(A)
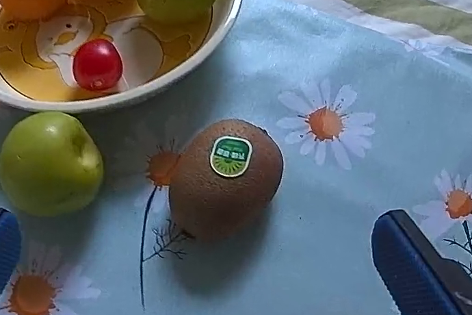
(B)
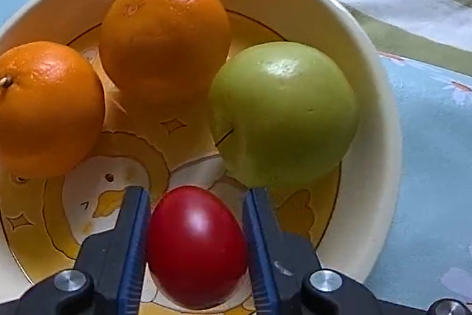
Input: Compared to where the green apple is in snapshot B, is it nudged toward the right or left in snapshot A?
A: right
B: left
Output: B
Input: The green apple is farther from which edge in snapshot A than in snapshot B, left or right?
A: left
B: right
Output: B
